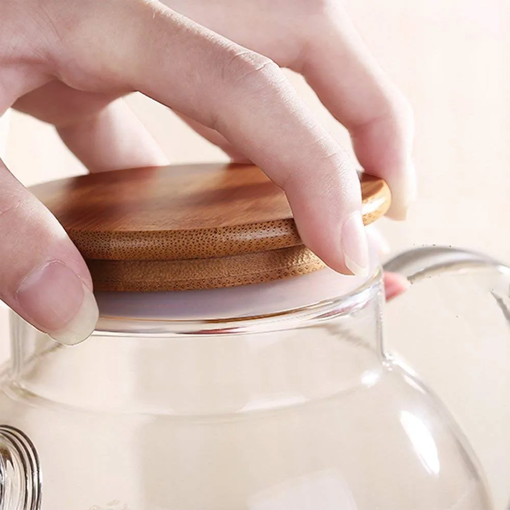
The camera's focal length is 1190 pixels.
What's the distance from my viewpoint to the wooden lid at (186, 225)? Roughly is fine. About 25 cm
